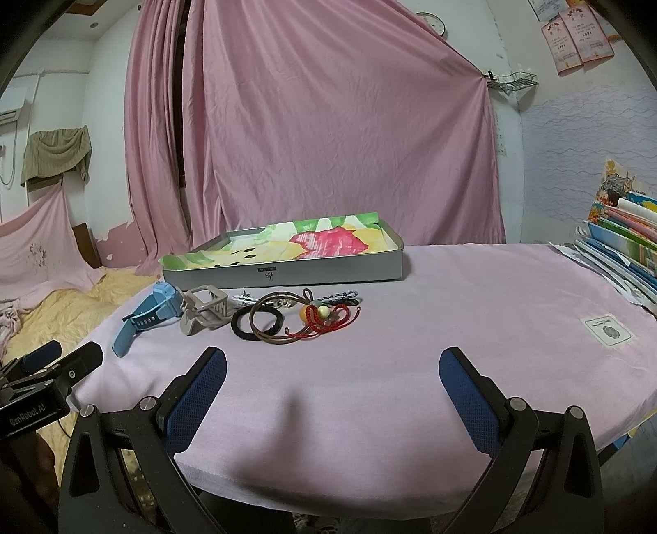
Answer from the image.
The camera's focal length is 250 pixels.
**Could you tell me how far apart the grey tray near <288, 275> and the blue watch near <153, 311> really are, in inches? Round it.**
Approximately 7 in.

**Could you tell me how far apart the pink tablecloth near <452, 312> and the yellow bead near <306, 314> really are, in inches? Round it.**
Approximately 6 in.

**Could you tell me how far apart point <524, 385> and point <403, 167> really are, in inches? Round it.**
Approximately 42 in.

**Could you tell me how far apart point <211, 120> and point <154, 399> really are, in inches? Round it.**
Approximately 52 in.

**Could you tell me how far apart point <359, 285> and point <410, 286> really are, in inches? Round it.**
Approximately 2 in.

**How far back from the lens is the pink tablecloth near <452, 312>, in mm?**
Approximately 226 mm.

